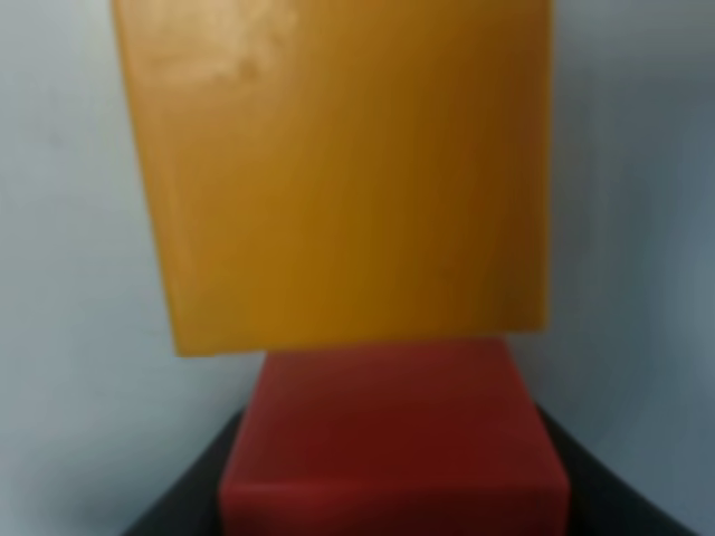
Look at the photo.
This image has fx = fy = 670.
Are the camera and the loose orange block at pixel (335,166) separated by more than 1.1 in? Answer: yes
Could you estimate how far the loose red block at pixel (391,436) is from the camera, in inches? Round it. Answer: The loose red block at pixel (391,436) sits about 3 in away.
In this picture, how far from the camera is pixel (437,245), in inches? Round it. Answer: About 3 in.
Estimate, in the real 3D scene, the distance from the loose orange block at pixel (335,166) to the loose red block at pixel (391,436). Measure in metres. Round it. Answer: Approximately 0.04 m.
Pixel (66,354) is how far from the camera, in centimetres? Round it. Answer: About 11 cm.
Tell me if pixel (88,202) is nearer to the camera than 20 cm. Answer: yes
